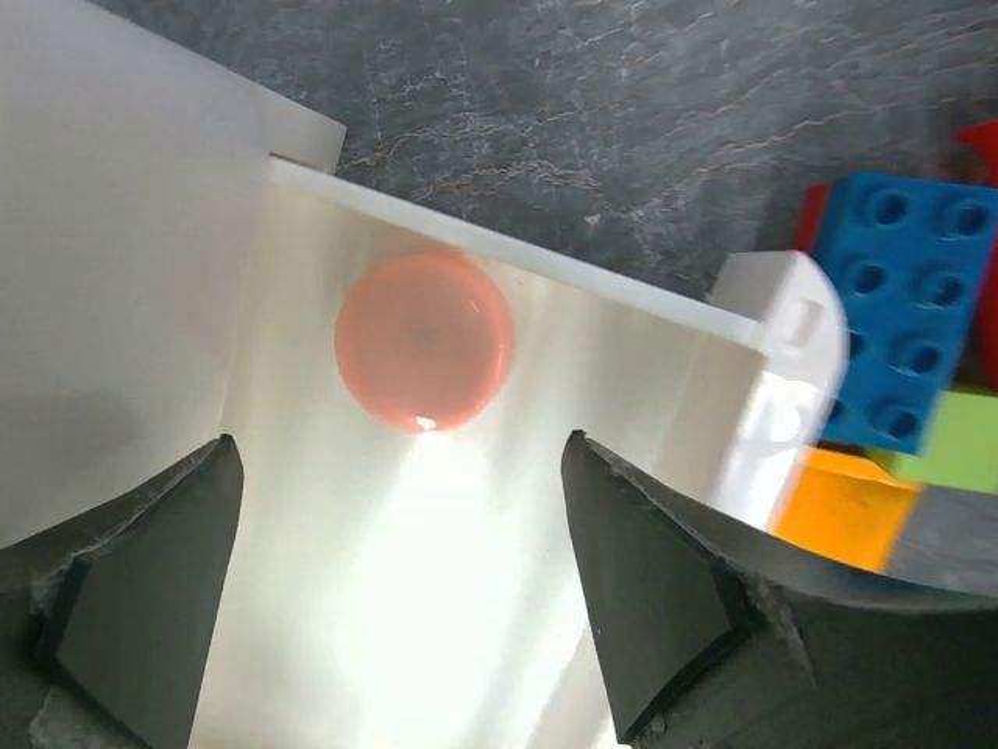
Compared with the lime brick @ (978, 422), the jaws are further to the left in the image.
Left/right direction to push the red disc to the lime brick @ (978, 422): right.
